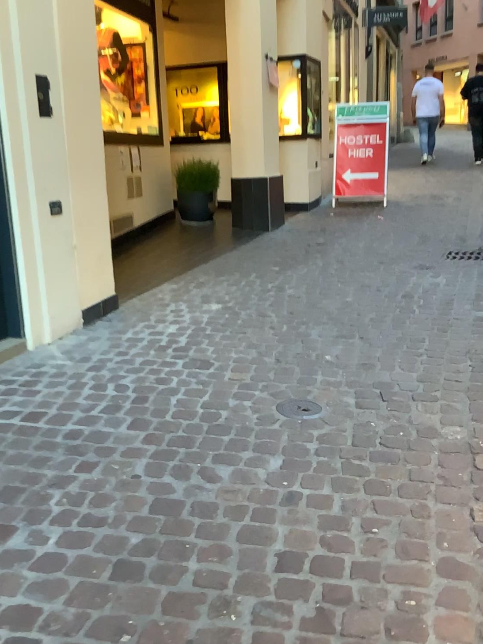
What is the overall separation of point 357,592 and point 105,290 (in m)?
2.95

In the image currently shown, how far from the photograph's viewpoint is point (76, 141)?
13.0ft

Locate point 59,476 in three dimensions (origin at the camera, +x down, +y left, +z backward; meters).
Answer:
(0.53, 0.63, -2.42)

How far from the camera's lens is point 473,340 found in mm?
3668

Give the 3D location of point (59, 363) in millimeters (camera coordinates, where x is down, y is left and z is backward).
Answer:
(209, 912, -3505)

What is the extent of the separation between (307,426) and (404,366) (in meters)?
0.80

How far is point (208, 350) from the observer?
367 centimetres

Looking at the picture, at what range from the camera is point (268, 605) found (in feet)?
5.80

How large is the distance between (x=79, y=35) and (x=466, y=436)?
3001 mm

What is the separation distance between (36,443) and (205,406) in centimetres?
71

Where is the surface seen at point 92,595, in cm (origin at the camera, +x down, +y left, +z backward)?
(70, 38, -181)

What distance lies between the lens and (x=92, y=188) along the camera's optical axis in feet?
13.7

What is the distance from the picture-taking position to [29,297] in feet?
12.0

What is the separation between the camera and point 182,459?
253 cm

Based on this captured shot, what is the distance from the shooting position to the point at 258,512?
2179 mm

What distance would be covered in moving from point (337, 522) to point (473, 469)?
1.89 ft

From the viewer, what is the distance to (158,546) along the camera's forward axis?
6.62 ft
